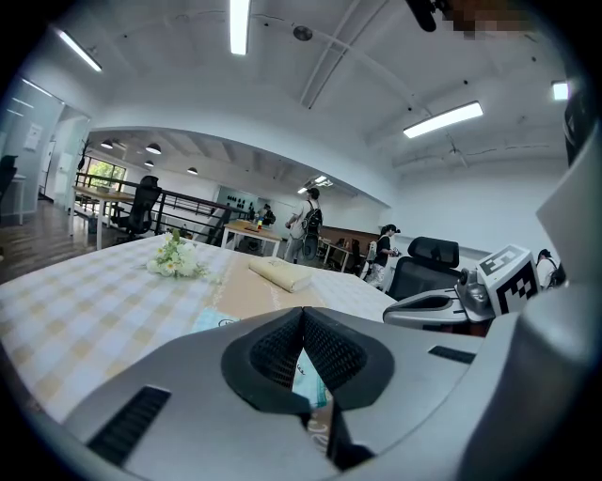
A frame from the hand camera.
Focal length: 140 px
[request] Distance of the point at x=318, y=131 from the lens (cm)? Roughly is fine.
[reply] That's 267 cm.
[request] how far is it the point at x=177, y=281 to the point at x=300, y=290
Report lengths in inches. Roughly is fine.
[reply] I get 15 in.
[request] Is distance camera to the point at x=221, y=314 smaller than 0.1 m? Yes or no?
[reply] No
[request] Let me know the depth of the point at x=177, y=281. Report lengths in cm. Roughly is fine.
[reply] I'd estimate 30 cm.
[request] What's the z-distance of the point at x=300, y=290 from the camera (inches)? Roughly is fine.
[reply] 20 in from the camera.
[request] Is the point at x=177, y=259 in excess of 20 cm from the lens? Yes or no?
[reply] Yes
